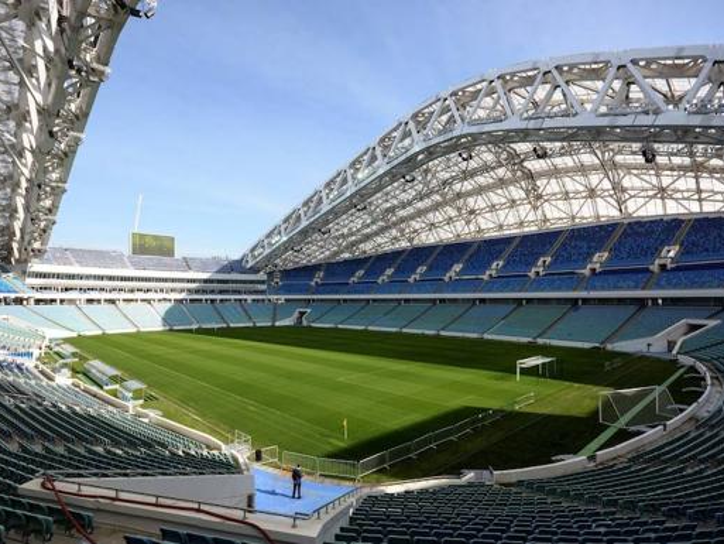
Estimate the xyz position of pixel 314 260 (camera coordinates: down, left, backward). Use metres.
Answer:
(-1.84, 7.92, -77.62)

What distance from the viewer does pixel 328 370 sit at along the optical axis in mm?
34196

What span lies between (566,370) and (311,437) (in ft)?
64.3

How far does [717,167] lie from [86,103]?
40.2 m

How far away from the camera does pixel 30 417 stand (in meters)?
14.4

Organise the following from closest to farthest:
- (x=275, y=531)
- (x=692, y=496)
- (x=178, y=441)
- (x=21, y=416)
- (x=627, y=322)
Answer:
1. (x=275, y=531)
2. (x=692, y=496)
3. (x=21, y=416)
4. (x=178, y=441)
5. (x=627, y=322)

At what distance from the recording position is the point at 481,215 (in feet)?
189

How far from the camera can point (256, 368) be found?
35.6 metres

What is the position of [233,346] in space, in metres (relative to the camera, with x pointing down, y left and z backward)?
(7.55, 12.98, -47.41)

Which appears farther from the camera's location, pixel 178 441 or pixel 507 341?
pixel 507 341

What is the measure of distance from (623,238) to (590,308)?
26.9 feet

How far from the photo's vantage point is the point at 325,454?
736 inches

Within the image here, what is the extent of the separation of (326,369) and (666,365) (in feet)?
73.7

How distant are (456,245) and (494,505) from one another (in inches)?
2182

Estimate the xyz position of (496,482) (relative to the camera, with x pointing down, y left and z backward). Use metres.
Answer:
(7.08, -4.49, -16.32)

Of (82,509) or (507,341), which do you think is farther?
(507,341)

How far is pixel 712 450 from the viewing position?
1409 cm

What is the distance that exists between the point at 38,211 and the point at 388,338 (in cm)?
3378

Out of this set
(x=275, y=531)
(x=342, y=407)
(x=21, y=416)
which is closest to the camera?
(x=275, y=531)

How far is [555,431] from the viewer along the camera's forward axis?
2066 cm

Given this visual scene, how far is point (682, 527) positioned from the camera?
8007 millimetres

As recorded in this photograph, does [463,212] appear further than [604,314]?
Yes

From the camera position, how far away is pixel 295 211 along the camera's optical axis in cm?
5369
